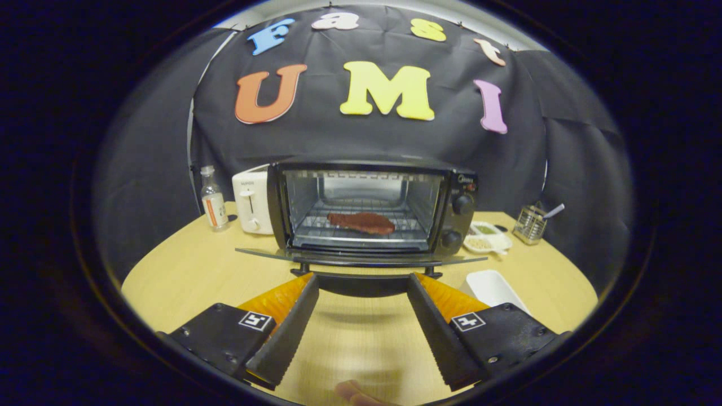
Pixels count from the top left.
In this image, the depth of the white toaster at (252, 203) is roughly 34.1 cm.
In this image, the depth of the white tray at (493, 287) is roughly 20.0 cm.
In this image, the depth of the small bottle at (214, 198) is roughly 34.3 cm.
In this image, the depth of the black toaster oven at (462, 194) is roughly 25.5 cm.
In this image, the depth of the white divided dish at (488, 237) is roughly 37.7 cm.
In this image, the depth of pixel (287, 316) is roughly 7.5 cm.
